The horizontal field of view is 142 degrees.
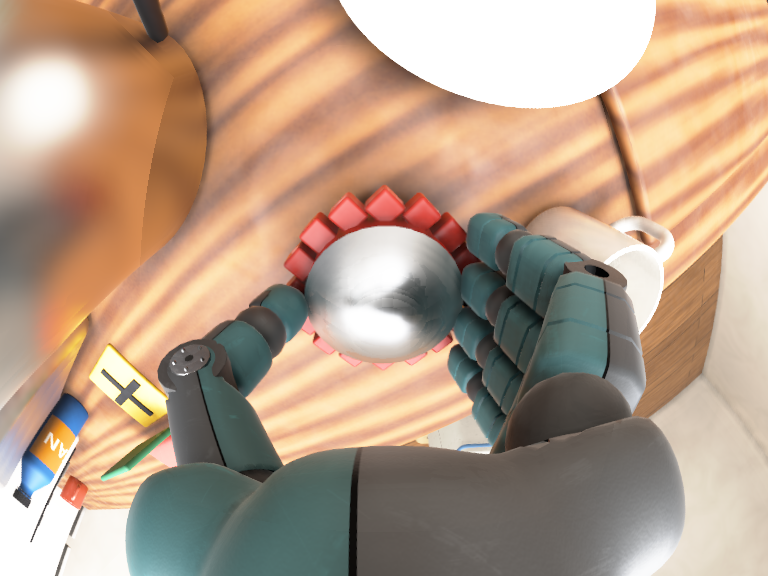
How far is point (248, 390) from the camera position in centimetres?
12.0

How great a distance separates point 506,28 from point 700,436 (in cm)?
362.1

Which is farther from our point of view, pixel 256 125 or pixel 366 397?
pixel 366 397

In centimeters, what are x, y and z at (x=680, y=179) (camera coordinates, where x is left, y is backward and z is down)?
(-26.1, -17.3, -9.6)

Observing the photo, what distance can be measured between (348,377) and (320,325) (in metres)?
0.118

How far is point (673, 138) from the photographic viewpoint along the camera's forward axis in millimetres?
156

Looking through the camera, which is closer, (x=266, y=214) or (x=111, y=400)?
(x=266, y=214)

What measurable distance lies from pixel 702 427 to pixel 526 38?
364.3 cm

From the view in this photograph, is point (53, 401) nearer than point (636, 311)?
No

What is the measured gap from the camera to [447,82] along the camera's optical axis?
0.129 meters

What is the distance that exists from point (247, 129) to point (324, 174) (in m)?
0.061

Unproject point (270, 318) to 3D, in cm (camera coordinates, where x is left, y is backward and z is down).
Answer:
(5.4, -14.1, 1.4)

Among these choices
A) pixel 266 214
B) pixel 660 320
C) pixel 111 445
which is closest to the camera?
pixel 266 214

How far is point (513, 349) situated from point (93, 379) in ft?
1.540

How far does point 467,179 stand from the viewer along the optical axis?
0.194 metres

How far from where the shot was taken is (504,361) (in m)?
0.136

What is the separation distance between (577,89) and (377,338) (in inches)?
6.87

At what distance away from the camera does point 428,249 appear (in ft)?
0.506

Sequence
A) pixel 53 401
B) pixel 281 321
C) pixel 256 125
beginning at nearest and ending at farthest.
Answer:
pixel 281 321, pixel 256 125, pixel 53 401

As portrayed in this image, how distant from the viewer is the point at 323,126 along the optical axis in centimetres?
17.4

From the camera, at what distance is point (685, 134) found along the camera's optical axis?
0.153 m

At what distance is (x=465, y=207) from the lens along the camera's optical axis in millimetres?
204

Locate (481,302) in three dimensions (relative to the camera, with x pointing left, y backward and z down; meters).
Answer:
(-0.048, -0.149, 0.007)
